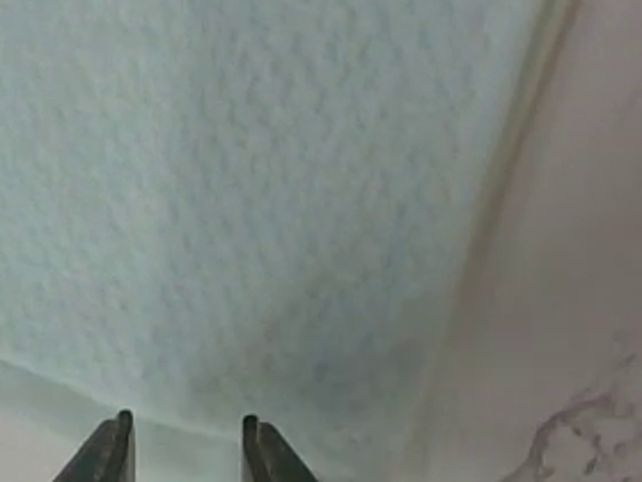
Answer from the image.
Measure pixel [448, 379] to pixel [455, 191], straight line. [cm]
3.2 cm.

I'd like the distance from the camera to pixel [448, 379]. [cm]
15.2 cm.

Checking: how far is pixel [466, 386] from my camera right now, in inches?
6.0 in.

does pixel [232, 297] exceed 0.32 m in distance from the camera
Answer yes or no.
No.

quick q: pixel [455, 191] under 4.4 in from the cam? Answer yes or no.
No.

